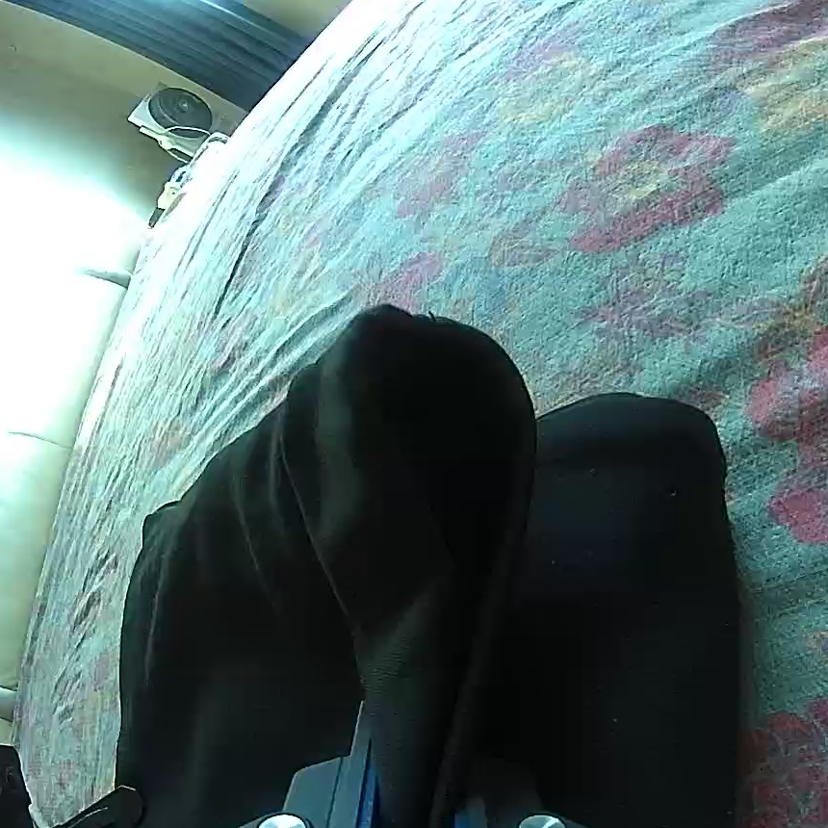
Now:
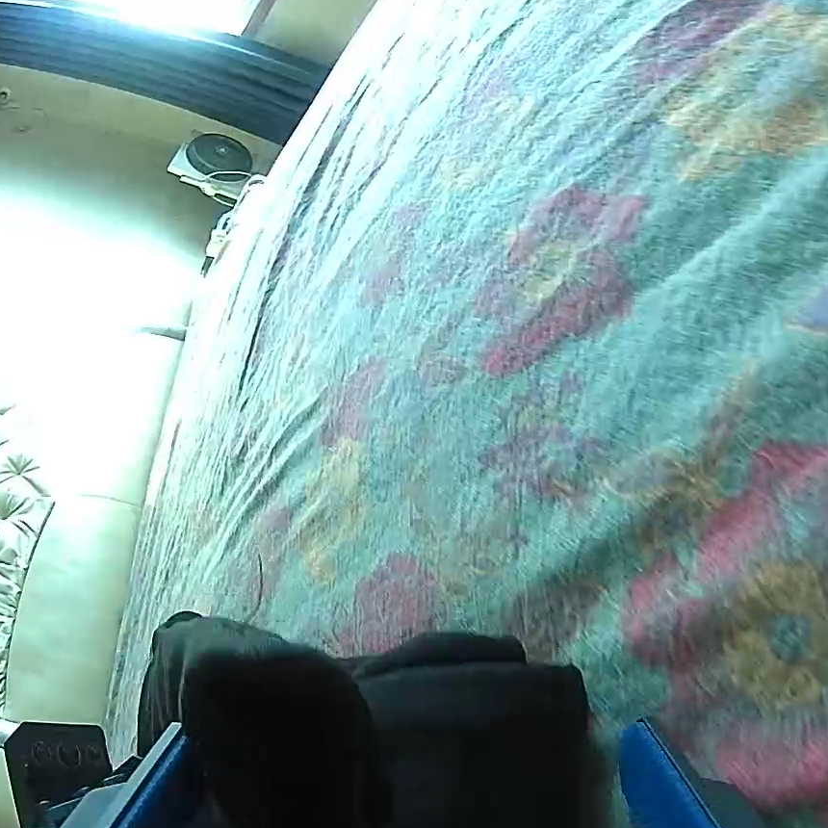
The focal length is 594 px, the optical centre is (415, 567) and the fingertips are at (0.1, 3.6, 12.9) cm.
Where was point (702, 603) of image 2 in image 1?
[819, 391]
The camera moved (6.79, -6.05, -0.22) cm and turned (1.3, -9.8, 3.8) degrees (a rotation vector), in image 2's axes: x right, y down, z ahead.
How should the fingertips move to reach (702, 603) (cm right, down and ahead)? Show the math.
In image 1: (819, 391)
Lens distortion: too large to triangulate
Depth ≈ 11.3 cm
Right of the camera ≈ 6.0 cm
Down from the camera ≈ 0.7 cm
From the fingertips = (right, down, depth) - fingertips = (6.0, 0.7, 11.3) - (0.1, 3.6, 12.9) = (5.9, -2.9, -1.6) cm
Is that point where the fingertips would close? no
